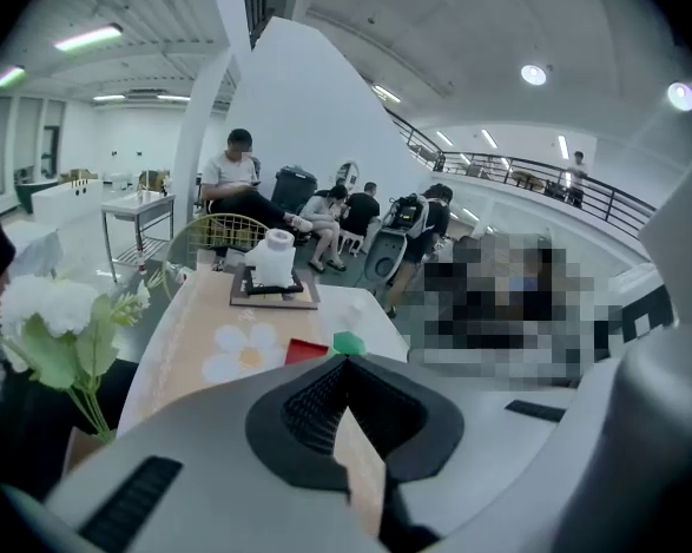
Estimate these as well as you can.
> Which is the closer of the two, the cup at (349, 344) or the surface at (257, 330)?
The cup at (349, 344) is the nearer one.
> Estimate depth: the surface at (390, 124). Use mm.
2825 millimeters.
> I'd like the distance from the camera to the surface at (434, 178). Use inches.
Looks like 189.5 inches.
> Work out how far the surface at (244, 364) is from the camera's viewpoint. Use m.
0.291 meters from the camera.
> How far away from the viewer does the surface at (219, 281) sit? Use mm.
The camera is 447 millimeters from the surface at (219, 281).
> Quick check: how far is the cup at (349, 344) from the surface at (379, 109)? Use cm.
roughly 404.6 centimeters
